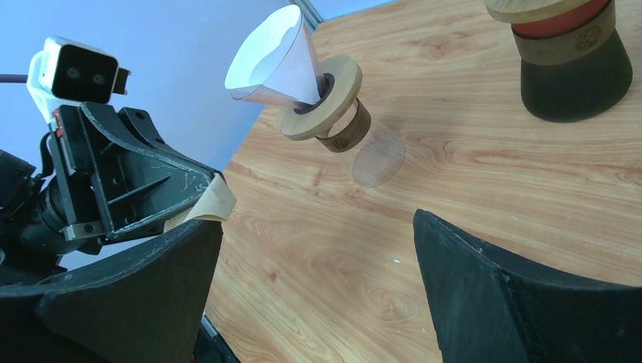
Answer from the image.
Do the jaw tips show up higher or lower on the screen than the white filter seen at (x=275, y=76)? lower
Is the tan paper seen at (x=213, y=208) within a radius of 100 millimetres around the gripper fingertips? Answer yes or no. yes
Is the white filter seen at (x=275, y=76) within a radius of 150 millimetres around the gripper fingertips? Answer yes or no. no
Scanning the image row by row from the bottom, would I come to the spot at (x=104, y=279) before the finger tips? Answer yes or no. yes
